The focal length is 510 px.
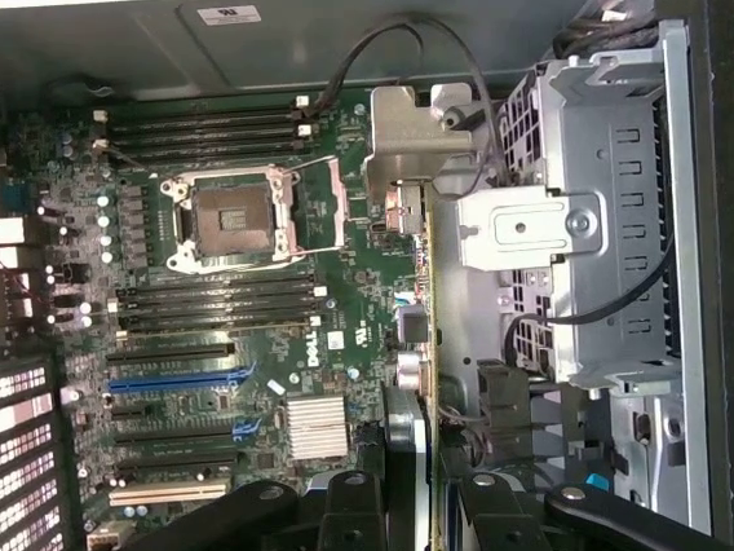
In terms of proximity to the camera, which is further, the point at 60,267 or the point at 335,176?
the point at 60,267

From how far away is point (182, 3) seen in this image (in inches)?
10.22

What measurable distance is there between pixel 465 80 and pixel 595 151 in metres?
0.125

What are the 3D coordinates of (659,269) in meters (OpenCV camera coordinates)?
(0.153, -0.003, 0.260)

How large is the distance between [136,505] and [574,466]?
1.023 feet

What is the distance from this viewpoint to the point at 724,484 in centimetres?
23.3

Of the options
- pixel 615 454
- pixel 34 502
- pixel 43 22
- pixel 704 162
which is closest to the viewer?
pixel 704 162

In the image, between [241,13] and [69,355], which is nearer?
[241,13]

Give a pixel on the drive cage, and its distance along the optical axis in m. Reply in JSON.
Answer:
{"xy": [618, 210], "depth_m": 0.300}

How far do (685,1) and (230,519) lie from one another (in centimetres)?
28.3

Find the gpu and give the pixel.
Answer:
(418,366)

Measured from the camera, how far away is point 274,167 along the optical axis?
1.238ft

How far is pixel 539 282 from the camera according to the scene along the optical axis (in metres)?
0.320

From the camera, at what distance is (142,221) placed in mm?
379

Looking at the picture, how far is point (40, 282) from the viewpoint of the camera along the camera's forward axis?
37.5 cm

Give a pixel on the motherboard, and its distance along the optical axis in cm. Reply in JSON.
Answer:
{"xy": [231, 289], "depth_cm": 37.8}

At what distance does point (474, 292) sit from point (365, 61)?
0.185m

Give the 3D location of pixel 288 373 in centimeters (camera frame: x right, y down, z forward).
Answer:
(-5.8, 7.3, 38.0)

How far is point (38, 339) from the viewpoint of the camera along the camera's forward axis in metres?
0.379

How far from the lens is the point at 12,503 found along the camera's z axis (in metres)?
0.324
